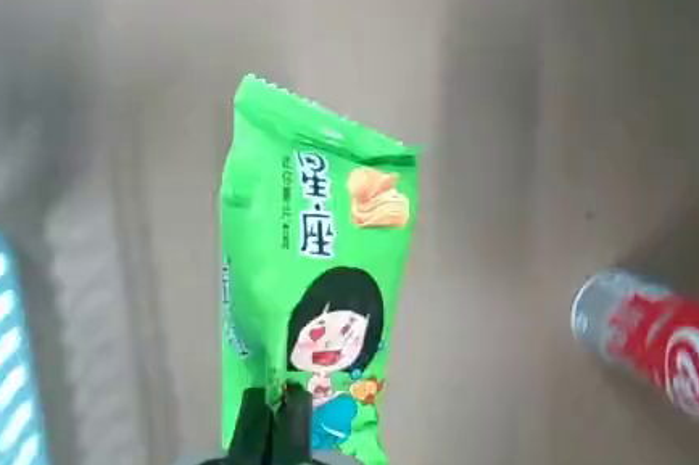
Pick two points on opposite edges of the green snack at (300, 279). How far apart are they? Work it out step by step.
Physical size ≈ 4.5 cm
Edge pixels: (221, 271), (400, 291)
Size in pixels = √((400 − 221)² + (291 − 271)²) = 180 px
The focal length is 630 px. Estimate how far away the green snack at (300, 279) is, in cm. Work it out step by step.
Distance from the camera = focal length × physical size / size in pixels = 630 × 4.5 / 180 = 15.8 cm
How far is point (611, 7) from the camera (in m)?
0.347
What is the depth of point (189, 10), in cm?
32.4
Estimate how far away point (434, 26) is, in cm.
33.8
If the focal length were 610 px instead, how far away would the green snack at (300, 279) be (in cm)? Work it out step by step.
Distance from the camera = focal length × physical size / size in pixels = 610 × 4.5 / 180 = 15.2 cm
